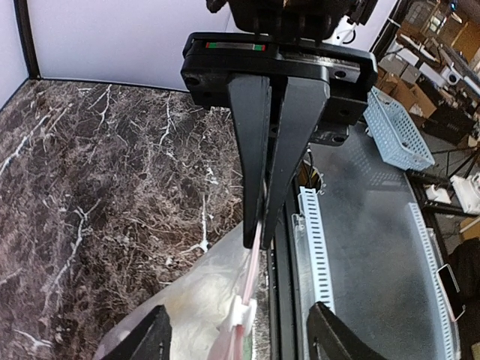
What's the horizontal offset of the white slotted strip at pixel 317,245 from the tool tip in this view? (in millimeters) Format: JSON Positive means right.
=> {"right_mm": 160}
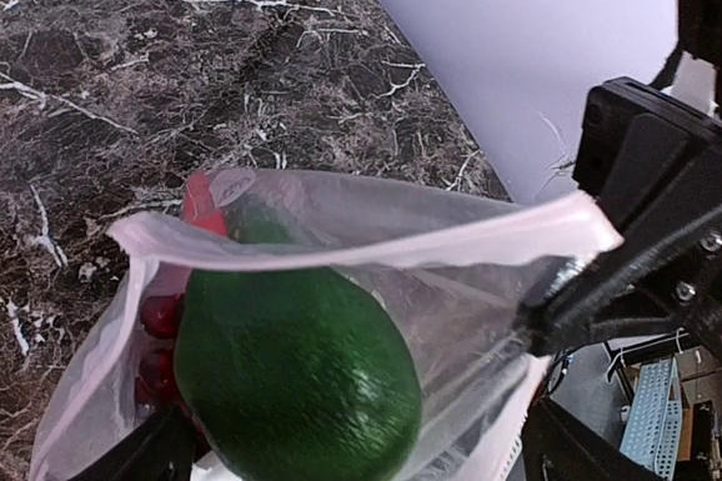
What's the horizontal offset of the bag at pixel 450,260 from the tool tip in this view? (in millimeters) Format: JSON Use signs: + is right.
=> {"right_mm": 15}
